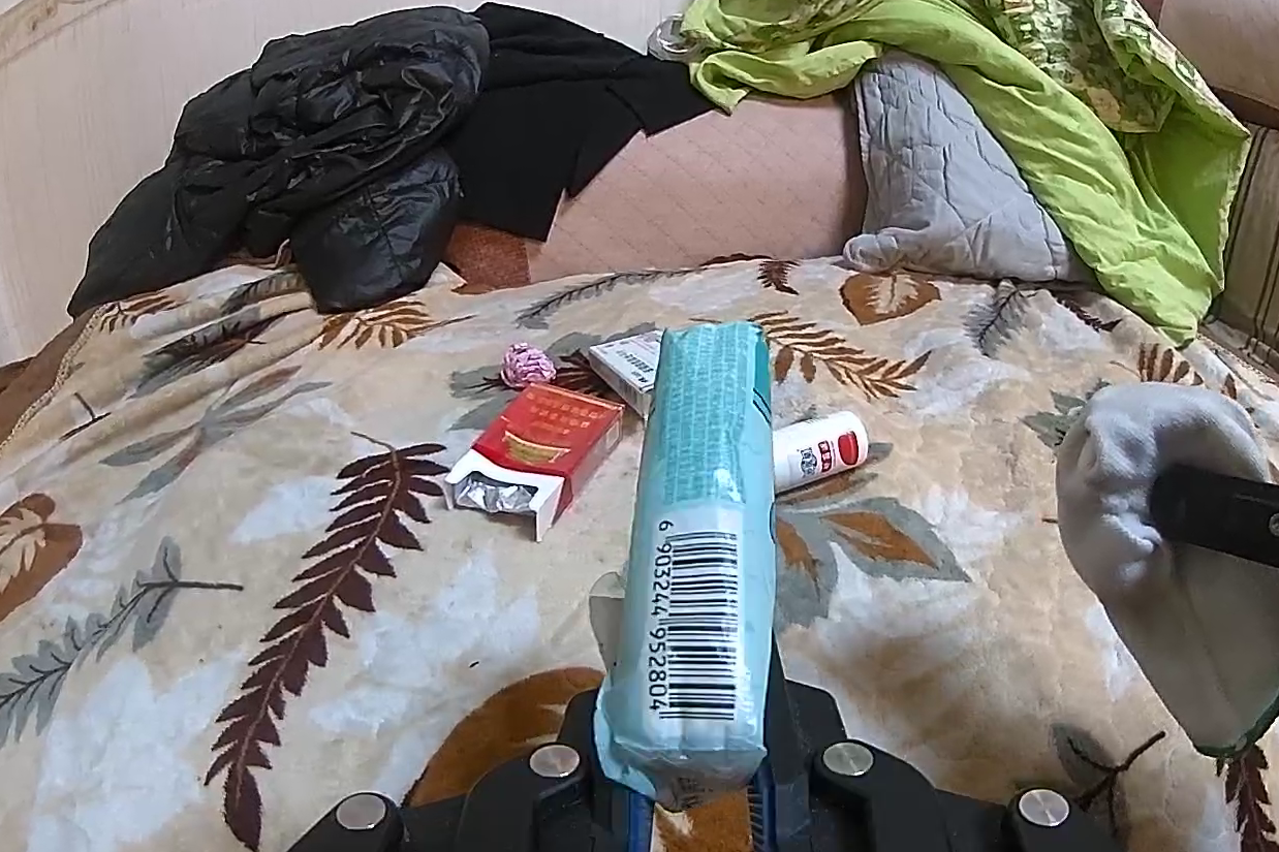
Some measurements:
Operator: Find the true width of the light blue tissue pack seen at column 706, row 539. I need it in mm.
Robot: Probably around 20 mm.
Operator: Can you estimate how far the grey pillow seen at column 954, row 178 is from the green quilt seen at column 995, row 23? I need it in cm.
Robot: About 32.7 cm apart.
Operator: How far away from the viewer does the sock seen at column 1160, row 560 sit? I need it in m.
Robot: Roughly 0.128 m.
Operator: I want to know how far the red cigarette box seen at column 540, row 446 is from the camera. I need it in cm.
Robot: Somewhere near 30.2 cm.
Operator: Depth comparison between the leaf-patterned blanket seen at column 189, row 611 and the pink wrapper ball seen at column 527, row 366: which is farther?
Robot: It would be the pink wrapper ball.
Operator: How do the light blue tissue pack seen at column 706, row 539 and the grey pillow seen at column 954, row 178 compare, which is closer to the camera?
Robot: The light blue tissue pack, I think.
